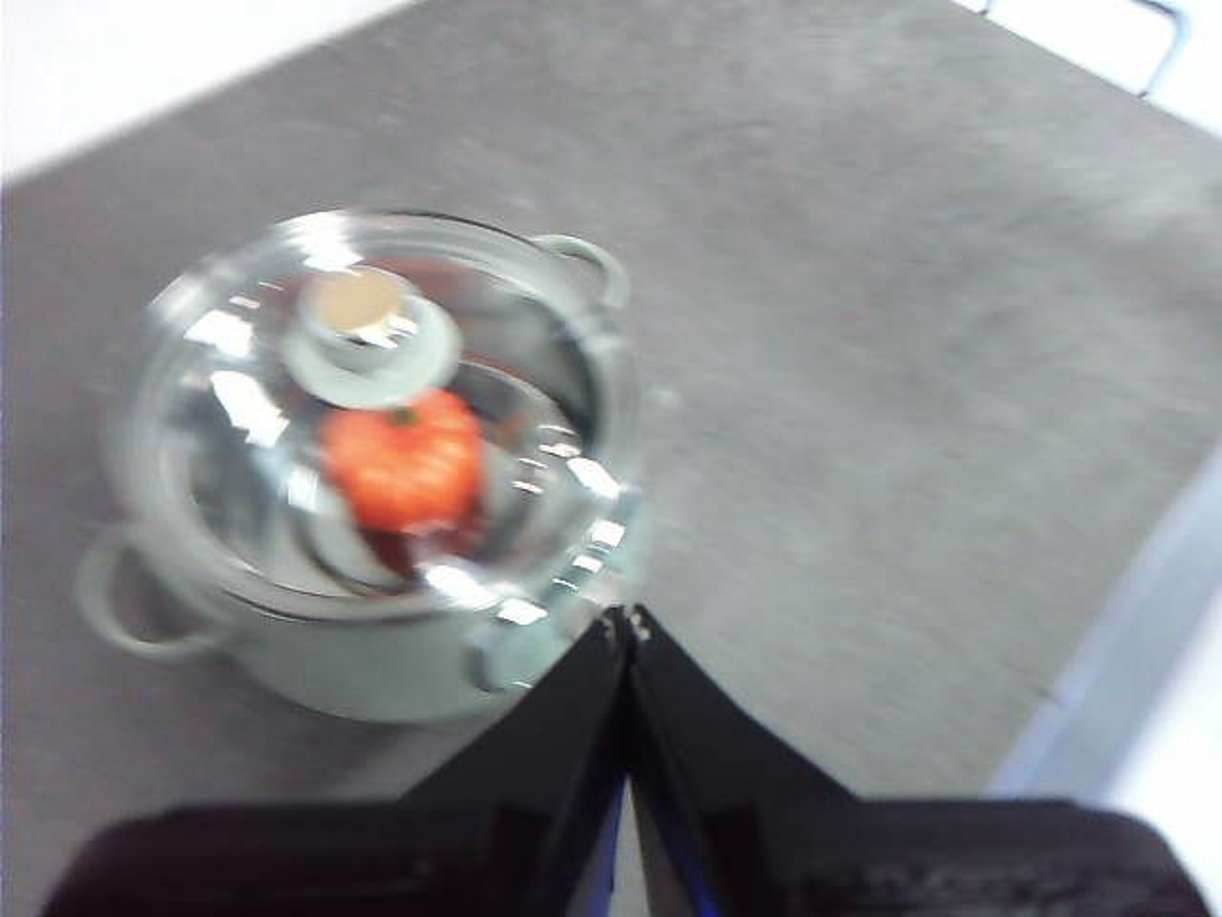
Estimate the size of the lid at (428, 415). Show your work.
Real span ≈ 23.7 cm
Endpoints: (119, 415), (631, 415)
Apparent span = 631 − 119 = 512 px
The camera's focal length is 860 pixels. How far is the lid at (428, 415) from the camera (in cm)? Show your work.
Distance from the camera = focal length × real span / apparent span = 860 × 23.7 / 512 = 39.8 cm
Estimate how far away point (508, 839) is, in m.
0.06
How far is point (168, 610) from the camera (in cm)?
49.9
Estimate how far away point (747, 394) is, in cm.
60.5
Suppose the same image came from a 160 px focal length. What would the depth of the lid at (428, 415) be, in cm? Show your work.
Distance from the camera = focal length × real span / apparent span = 160 × 23.7 / 512 = 7.4 cm
